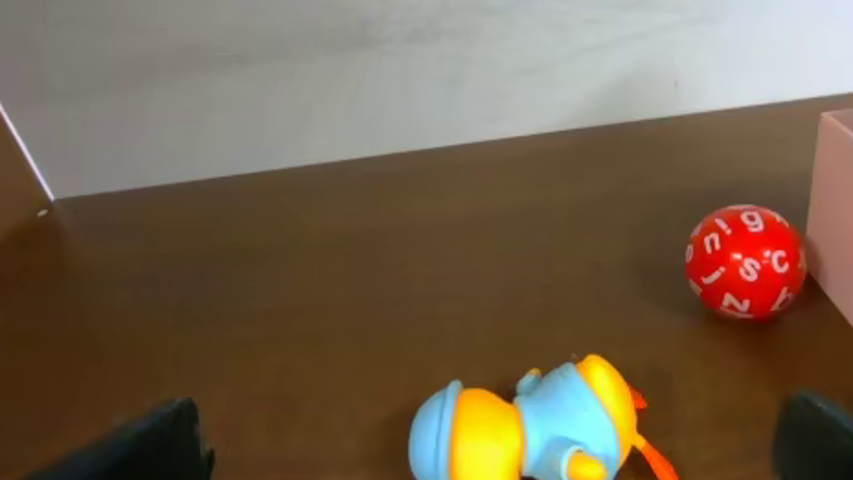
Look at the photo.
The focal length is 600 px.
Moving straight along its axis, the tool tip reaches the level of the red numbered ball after 8 inches.
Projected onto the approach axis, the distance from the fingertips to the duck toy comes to 4 inches.
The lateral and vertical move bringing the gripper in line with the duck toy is 1 inch to the right and 5 inches down.
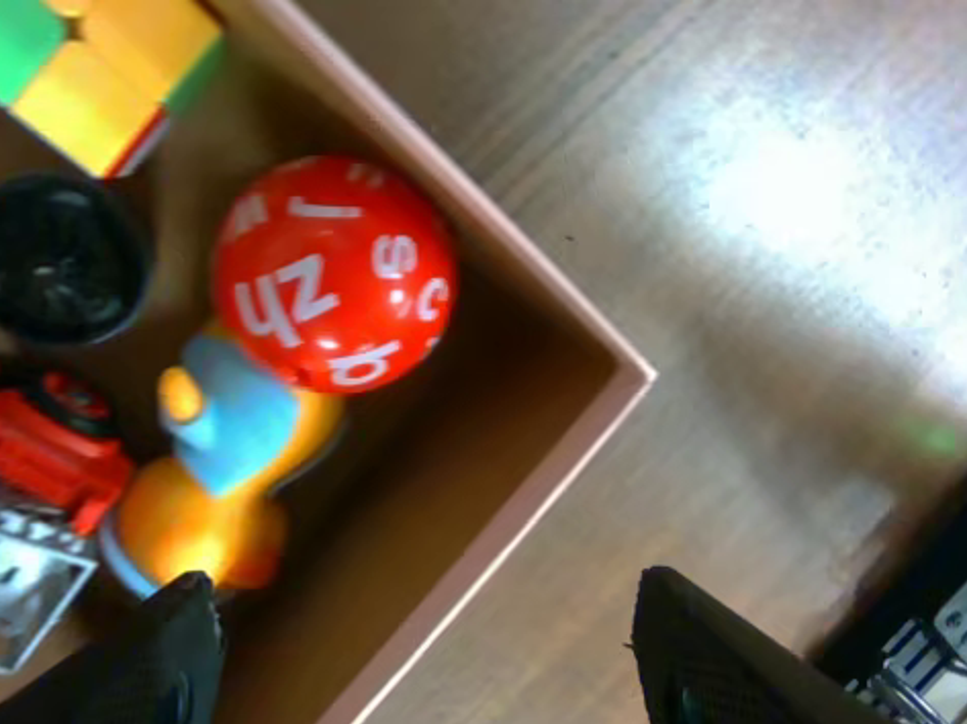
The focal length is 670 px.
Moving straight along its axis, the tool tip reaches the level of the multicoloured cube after 4 inches.
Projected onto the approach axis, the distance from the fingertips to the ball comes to 3 inches.
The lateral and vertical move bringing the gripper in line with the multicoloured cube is 3 inches to the left and 3 inches up.
